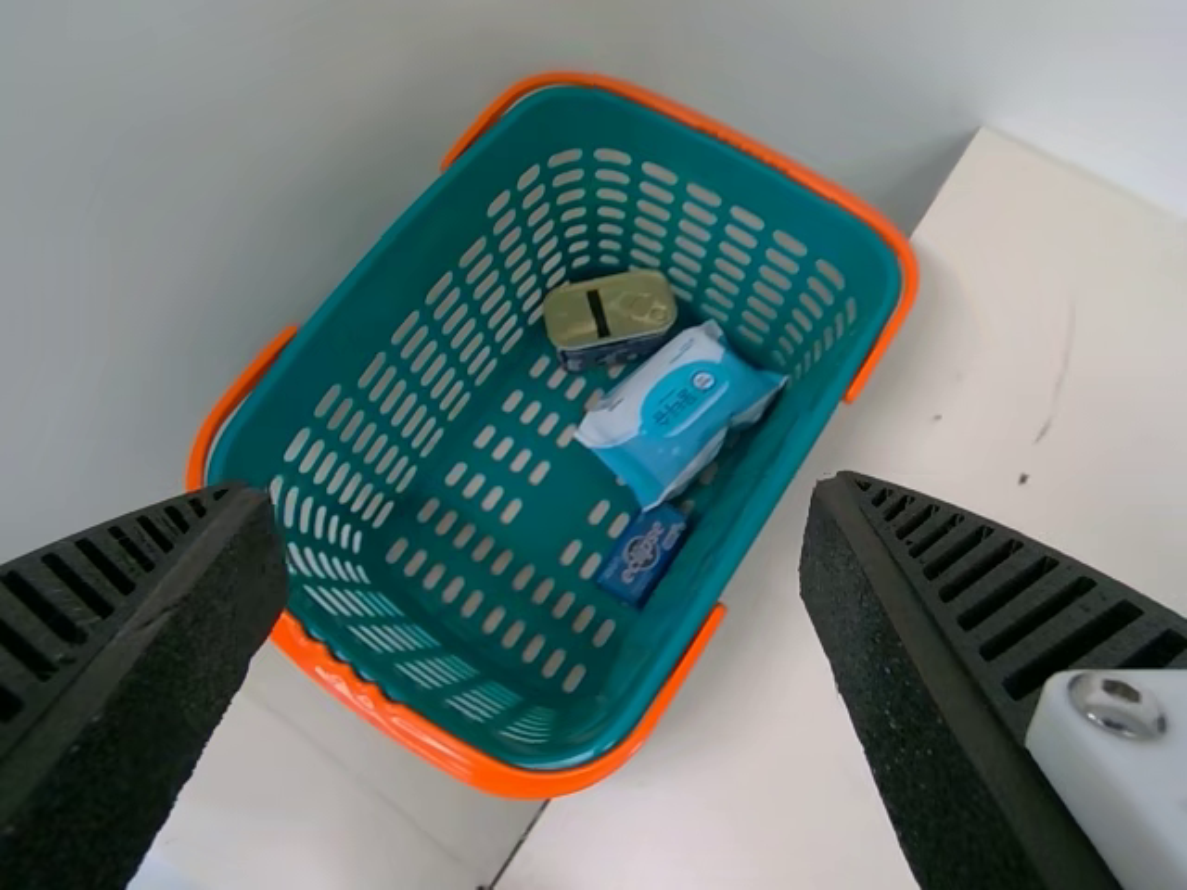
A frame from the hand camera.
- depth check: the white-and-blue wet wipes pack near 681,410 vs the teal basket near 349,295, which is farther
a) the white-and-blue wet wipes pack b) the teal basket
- a)
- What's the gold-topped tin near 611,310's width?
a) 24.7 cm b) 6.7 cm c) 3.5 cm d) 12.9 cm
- b)
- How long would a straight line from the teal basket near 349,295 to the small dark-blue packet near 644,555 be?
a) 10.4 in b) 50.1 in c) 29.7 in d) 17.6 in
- a)
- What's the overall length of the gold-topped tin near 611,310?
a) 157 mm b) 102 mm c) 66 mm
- b)
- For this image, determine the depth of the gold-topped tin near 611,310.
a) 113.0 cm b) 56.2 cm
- b)
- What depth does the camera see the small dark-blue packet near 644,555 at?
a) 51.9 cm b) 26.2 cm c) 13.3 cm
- a)
